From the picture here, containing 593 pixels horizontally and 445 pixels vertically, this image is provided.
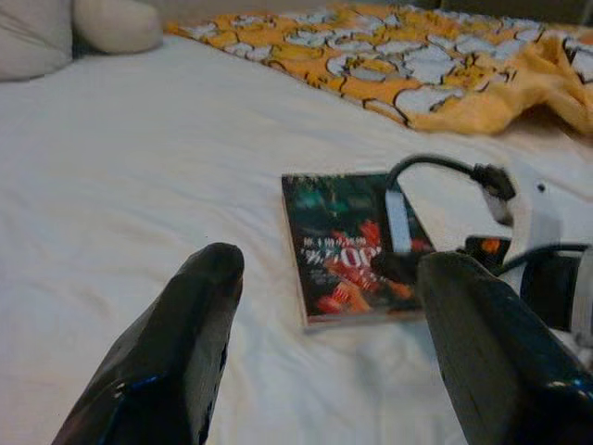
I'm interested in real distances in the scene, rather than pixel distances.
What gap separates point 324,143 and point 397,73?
0.336m

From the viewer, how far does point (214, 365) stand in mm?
79

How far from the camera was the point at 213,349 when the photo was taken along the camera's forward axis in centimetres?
7.7

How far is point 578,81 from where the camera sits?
1.792 feet

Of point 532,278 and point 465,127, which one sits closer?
point 532,278

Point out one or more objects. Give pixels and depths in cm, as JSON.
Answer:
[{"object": "book", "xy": [357, 247], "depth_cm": 37.6}]

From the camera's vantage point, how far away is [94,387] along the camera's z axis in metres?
0.061

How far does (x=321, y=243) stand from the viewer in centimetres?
37.9

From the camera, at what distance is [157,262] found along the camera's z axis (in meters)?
0.373

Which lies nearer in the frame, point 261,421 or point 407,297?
point 261,421

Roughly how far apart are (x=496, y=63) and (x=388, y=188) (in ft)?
2.479

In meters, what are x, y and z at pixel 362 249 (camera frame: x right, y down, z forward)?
(0.062, 0.028, 0.374)

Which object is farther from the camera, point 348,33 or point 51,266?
point 348,33

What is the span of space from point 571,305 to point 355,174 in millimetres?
292

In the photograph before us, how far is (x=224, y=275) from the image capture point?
0.089 metres

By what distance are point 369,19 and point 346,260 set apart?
43.61 inches

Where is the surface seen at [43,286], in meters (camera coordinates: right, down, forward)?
(-0.238, 0.060, 0.350)

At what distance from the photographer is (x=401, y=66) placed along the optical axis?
2.733 feet
